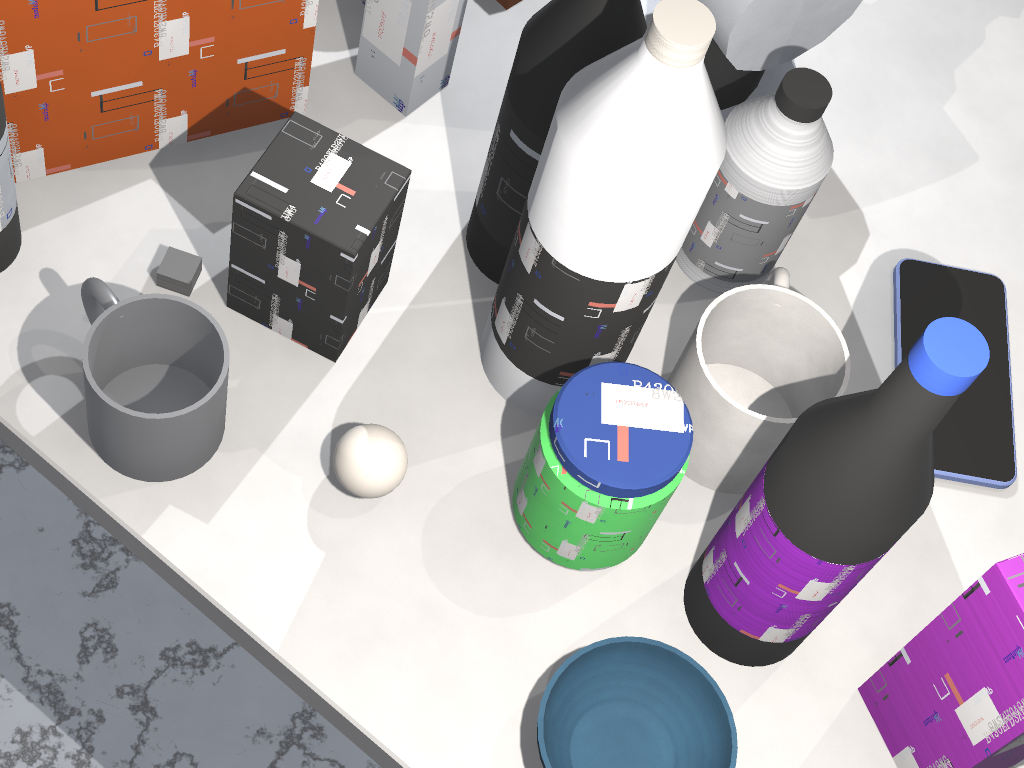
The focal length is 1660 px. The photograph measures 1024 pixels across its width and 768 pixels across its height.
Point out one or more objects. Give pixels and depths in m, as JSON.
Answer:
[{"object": "block", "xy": [179, 271], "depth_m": 0.998}, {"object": "box", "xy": [314, 235], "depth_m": 0.904}]

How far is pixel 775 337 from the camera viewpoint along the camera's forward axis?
1.012 meters

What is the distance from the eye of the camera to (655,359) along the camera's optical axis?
1046 mm

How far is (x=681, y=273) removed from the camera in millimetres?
1082

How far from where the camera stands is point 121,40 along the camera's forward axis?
0.952 metres

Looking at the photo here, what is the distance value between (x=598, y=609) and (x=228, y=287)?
28.9 cm

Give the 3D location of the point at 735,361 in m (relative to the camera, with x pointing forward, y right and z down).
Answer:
(1.045, 0.140, -0.014)

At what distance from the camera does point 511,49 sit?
3.768 feet

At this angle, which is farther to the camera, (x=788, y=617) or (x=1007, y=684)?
(x=788, y=617)

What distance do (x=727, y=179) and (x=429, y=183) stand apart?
201 millimetres

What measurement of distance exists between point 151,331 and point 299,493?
125 millimetres

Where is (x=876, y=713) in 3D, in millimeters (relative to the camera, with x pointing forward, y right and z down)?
(947, 207, 188)

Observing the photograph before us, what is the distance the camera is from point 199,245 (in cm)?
102.6

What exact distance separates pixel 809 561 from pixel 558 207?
8.62 inches

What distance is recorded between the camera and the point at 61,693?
4.937ft

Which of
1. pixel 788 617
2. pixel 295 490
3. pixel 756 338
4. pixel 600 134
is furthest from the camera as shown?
pixel 756 338

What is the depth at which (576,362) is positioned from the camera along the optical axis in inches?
37.49

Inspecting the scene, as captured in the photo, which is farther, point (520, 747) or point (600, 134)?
point (520, 747)
